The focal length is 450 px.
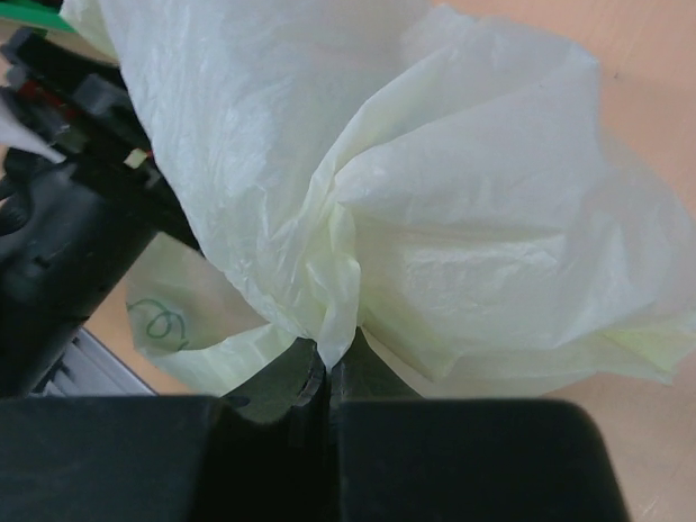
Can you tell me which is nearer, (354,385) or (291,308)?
(354,385)

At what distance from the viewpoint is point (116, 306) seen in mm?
384

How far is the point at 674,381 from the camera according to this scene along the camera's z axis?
21.4 cm

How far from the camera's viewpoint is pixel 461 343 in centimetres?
18.5

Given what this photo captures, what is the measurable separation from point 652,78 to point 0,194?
0.307m

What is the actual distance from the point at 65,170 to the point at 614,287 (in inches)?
8.77

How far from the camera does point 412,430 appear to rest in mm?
32

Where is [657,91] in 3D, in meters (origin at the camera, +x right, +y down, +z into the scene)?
(0.159, -0.087, 0.224)

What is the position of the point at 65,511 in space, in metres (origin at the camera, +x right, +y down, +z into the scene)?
(-0.018, 0.016, 0.029)

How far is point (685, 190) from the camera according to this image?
0.216 meters

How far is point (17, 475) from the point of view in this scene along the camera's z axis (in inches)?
1.21

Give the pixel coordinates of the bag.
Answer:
[360,203]

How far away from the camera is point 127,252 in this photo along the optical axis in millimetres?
194

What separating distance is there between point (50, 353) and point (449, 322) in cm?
17.4

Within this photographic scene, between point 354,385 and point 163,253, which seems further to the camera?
point 163,253

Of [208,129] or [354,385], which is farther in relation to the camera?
[208,129]

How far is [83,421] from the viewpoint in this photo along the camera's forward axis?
0.033m

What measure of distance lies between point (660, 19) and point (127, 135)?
0.264m
